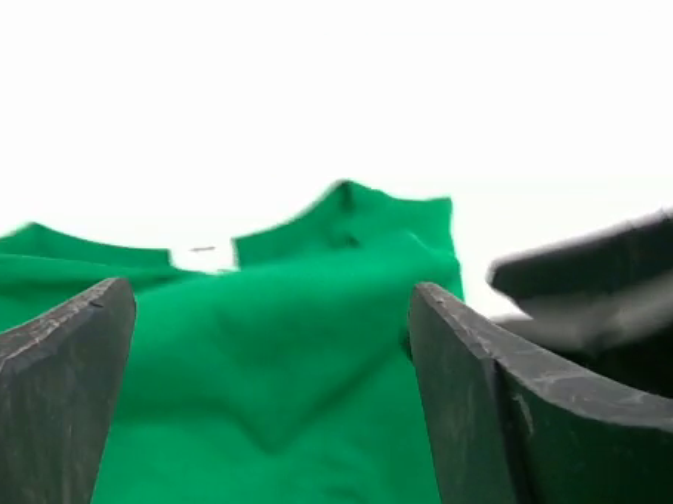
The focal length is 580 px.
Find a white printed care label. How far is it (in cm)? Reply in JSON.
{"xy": [216, 257], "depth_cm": 30.3}
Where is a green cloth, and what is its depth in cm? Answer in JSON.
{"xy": [268, 457], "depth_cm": 25.2}
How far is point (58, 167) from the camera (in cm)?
30.1
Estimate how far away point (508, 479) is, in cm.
8.2
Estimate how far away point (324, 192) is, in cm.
33.0
